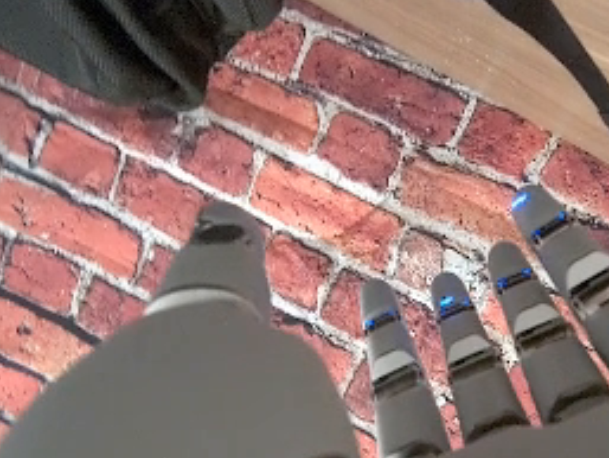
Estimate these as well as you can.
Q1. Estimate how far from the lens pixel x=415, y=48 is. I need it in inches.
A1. Maybe 21.4 inches.

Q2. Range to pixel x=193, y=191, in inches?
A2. 25.9 inches.

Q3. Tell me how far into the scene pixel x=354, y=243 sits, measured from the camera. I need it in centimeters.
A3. Its depth is about 57.4 centimeters.

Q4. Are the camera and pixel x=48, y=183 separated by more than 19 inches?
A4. yes

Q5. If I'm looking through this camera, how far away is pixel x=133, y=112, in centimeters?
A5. It's 68.9 centimeters away.

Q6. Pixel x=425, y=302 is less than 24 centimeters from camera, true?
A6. no

